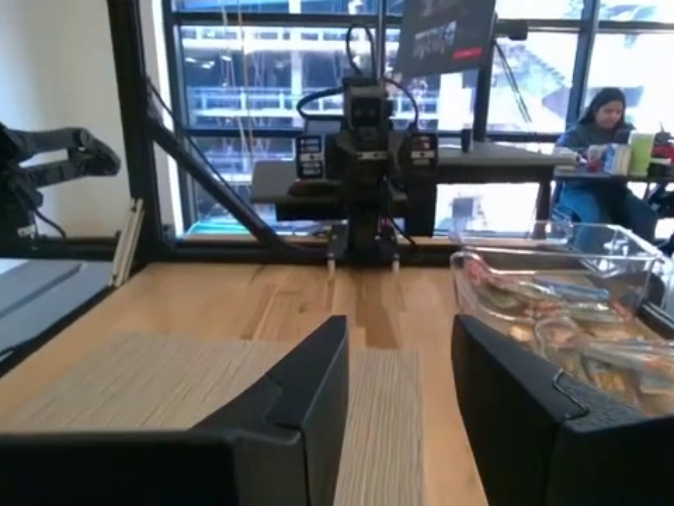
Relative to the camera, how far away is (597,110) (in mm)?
2774

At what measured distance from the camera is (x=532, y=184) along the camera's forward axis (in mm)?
1208

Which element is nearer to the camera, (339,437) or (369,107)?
(339,437)

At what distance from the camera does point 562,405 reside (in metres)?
0.061

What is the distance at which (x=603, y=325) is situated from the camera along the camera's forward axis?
56.2 cm

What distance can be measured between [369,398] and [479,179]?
32.35 inches

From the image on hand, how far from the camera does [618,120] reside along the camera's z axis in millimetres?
2735

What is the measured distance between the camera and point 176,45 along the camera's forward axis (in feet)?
11.361

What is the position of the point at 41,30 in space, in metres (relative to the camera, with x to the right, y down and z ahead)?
(-1.808, -1.363, 2.854)

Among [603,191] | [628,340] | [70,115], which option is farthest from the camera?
[70,115]

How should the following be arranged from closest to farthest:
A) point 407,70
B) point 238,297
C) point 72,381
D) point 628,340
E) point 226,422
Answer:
point 226,422 < point 72,381 < point 628,340 < point 238,297 < point 407,70

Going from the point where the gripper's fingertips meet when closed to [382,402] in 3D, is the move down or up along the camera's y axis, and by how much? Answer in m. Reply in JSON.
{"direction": "down", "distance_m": 0.121}

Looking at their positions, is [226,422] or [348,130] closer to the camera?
[226,422]

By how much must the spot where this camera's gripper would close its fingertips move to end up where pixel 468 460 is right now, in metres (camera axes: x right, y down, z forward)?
(0.088, 0.145, 0.243)

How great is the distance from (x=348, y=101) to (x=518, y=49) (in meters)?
3.217

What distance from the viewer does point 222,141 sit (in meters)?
3.645

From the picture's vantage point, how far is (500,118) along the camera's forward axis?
3323 mm

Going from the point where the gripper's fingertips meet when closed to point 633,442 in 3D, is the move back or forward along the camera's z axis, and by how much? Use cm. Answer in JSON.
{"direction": "back", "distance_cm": 6.6}

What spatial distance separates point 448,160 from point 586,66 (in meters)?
2.810

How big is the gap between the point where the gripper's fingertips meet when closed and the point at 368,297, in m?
0.548

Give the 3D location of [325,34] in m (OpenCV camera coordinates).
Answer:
(-0.085, -1.637, 3.410)

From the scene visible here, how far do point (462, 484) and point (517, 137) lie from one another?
3447 millimetres

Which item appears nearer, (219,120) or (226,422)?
(226,422)

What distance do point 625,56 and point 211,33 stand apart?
9.927 ft

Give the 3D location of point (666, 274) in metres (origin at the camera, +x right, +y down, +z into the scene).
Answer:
(0.458, 0.030, 0.605)

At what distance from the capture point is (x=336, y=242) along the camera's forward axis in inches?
32.08

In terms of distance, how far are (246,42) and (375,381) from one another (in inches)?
138.25
